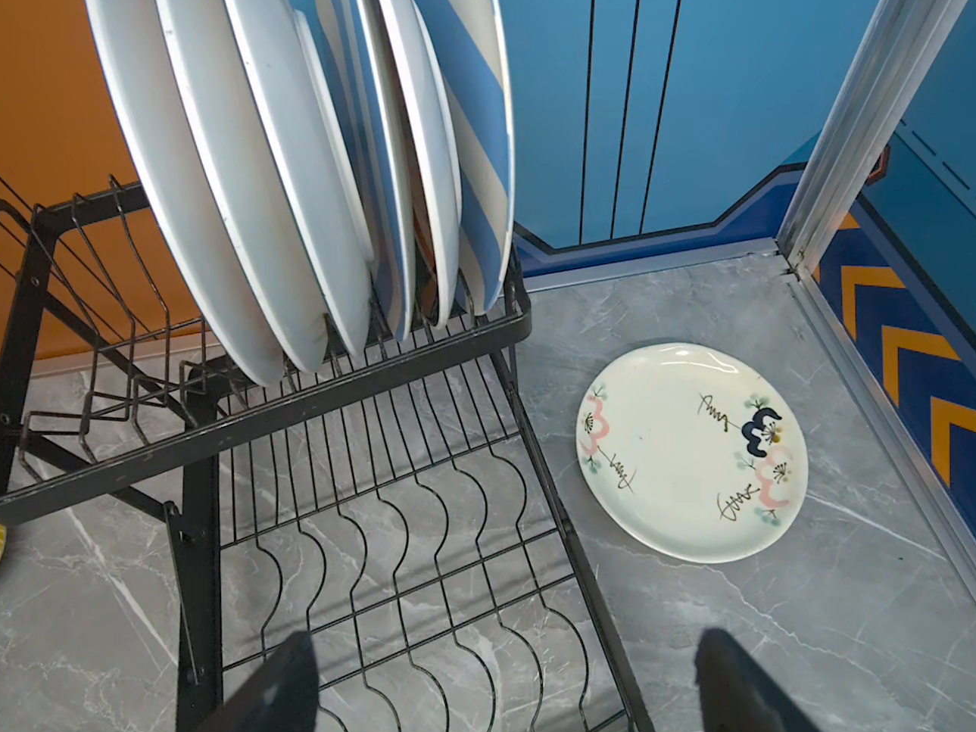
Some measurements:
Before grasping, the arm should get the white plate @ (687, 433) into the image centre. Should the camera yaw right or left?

Right.

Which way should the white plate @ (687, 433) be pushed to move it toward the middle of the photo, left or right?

Left.

